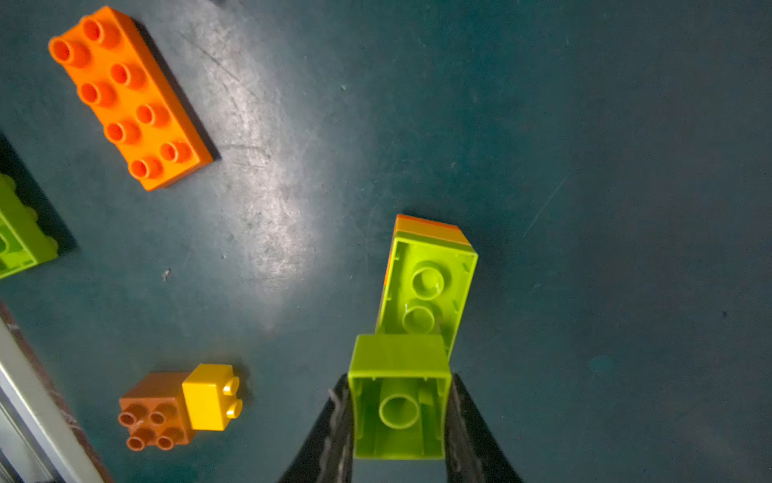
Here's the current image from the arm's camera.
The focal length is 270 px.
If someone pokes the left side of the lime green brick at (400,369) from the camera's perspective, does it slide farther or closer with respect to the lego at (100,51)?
farther
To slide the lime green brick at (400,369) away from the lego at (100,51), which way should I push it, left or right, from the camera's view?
right
